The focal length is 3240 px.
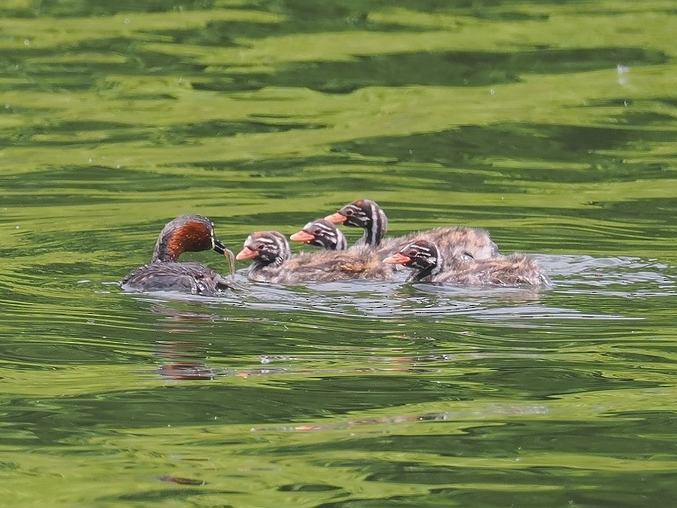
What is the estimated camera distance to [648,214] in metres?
23.4

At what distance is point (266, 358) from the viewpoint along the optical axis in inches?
575

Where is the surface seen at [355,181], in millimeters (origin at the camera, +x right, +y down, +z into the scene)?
(133, -582, 25984)

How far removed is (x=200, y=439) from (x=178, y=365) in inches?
94.4

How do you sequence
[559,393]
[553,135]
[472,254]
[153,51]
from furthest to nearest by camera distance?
1. [153,51]
2. [553,135]
3. [472,254]
4. [559,393]

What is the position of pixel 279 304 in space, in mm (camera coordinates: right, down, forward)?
(-312, 270, 17250)

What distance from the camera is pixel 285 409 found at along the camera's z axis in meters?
12.8

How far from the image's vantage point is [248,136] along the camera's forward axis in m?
29.7

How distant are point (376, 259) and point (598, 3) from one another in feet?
63.3

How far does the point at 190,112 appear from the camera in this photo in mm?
31592

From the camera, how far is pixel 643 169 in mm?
27125

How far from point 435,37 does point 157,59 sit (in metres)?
3.02

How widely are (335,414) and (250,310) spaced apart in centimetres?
440

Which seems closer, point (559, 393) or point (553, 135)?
point (559, 393)

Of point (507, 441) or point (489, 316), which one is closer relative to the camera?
point (507, 441)

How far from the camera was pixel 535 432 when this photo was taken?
12040 millimetres

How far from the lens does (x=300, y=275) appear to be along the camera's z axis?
19.3 meters

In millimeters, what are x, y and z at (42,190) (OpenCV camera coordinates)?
(-2322, -500, 25406)

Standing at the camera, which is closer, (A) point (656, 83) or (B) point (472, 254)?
(B) point (472, 254)

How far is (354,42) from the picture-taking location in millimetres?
34779

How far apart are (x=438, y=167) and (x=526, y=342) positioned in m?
11.9

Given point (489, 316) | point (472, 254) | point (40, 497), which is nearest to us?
point (40, 497)

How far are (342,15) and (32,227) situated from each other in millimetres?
14643
